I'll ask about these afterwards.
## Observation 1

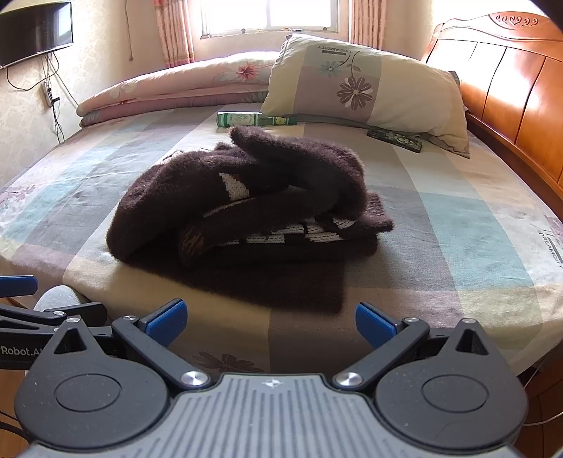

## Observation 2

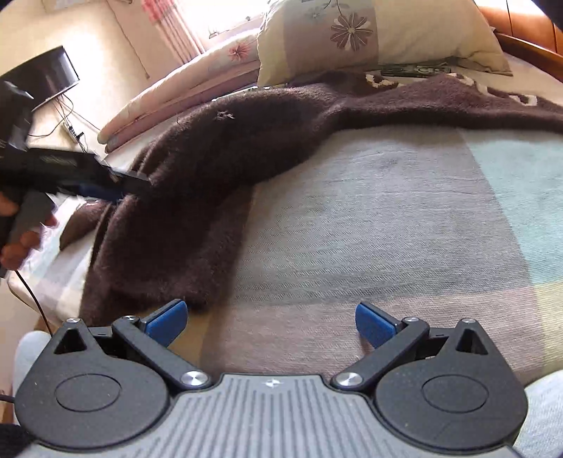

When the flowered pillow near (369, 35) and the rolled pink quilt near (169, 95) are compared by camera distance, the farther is the rolled pink quilt.
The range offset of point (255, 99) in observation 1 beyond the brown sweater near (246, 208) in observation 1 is 72.9 cm.
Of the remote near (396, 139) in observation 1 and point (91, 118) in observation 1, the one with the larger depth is point (91, 118) in observation 1.
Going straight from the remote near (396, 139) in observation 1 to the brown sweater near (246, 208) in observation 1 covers 66.5 cm.
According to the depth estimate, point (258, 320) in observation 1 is 28.2 cm from the camera.
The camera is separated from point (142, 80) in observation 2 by 241.4 cm.
